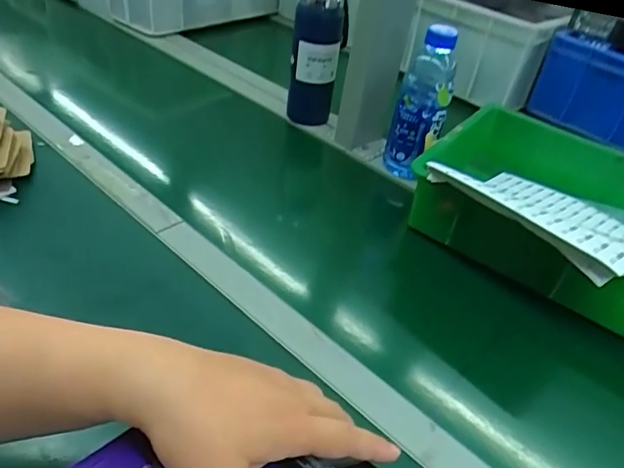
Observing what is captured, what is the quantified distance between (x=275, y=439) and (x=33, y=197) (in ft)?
1.578

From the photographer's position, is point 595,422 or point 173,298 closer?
point 173,298

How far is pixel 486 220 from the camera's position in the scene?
0.559m

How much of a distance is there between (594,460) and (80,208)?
73.0 cm

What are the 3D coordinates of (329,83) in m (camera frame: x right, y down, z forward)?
(0.028, -0.245, 0.821)

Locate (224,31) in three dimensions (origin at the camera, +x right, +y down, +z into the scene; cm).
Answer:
(-19.7, -45.7, 113.6)

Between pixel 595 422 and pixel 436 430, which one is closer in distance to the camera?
pixel 436 430

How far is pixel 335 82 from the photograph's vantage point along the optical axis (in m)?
0.824

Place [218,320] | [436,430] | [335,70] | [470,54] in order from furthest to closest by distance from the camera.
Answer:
[470,54], [335,70], [218,320], [436,430]

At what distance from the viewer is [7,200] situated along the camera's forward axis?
601 mm

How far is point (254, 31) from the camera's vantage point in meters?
1.285

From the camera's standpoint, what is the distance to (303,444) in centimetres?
28.9

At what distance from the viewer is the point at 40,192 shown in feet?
2.004

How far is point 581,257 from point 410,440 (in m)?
0.231

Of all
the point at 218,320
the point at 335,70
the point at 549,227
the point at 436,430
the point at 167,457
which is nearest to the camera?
the point at 167,457

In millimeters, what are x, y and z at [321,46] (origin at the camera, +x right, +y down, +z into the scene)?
(14, -284, 761)

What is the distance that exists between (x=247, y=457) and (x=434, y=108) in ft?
1.766

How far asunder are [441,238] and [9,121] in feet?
1.982

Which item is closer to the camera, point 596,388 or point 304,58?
point 596,388

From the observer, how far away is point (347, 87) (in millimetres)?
762

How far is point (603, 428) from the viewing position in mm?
631

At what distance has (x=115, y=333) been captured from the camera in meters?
0.301

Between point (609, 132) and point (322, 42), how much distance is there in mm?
556
